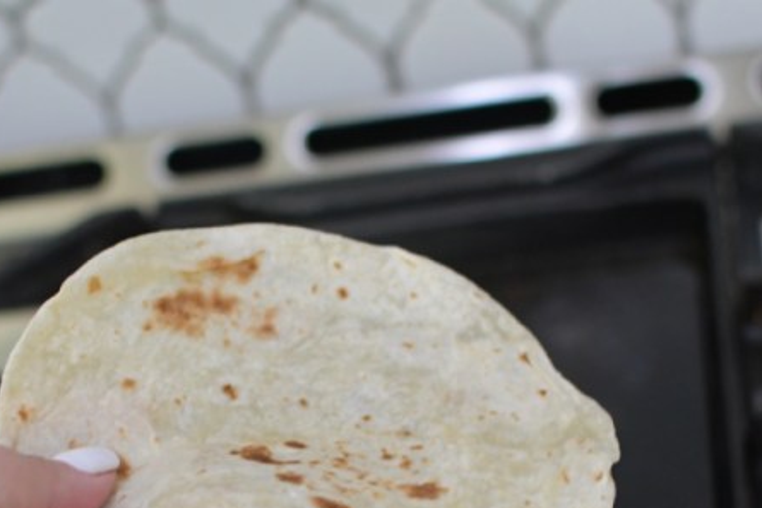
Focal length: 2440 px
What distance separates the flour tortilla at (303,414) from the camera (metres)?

0.608

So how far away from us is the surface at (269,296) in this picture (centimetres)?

61.4

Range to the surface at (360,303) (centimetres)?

61.5

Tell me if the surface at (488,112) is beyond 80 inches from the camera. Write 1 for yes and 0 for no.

0

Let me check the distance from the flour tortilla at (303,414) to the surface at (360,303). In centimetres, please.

3.3

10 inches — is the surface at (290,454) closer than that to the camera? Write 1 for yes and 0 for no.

0

